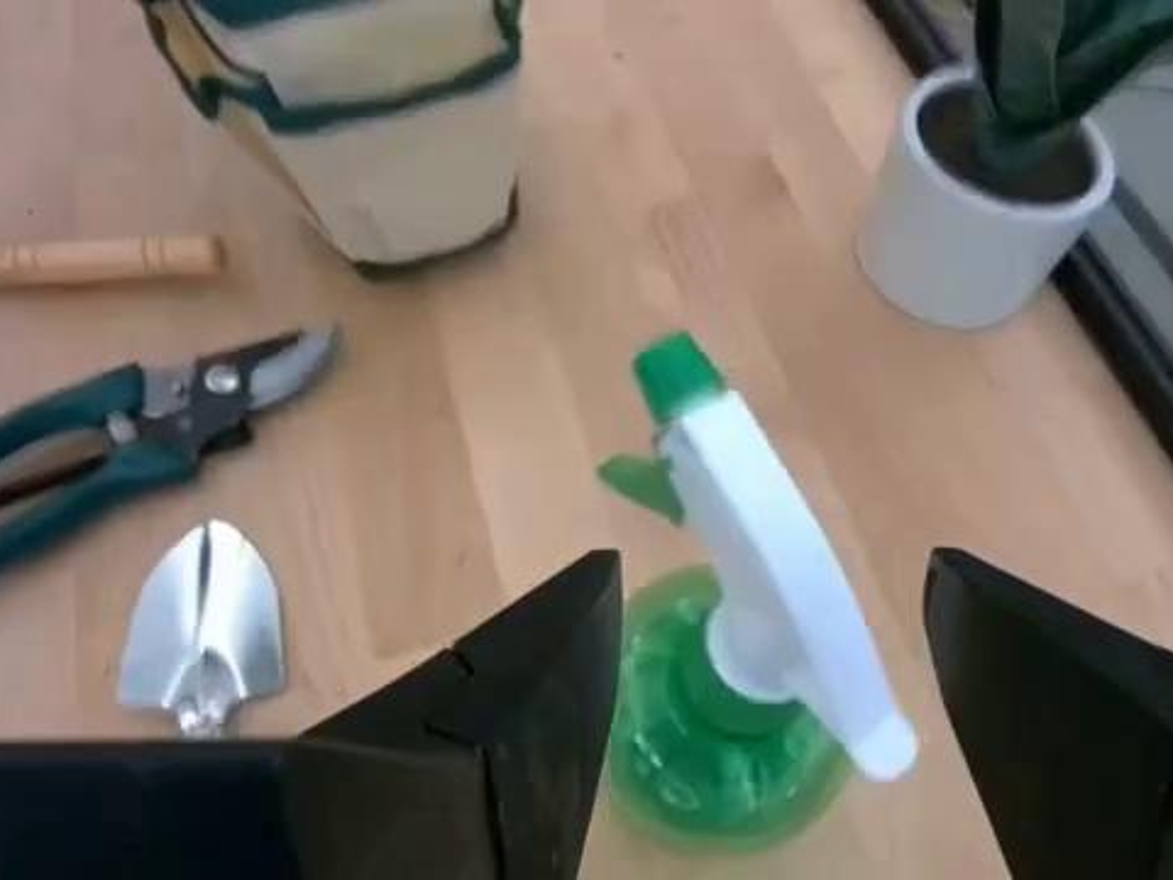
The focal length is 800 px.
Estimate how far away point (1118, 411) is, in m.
0.366
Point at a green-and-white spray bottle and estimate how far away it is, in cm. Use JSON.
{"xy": [697, 729], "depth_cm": 21.5}
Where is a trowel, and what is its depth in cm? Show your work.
Pixel: (204, 646)
Edges: (130, 629), (279, 629)
Size in the image = 279 − 130 = 149 px
Actual size ≈ 4.8 cm
Depth = focal length × actual size ÷ size in the image = 800 × 4.8 ÷ 149 = 25.8 cm
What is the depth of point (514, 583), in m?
0.295
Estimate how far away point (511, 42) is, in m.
0.273
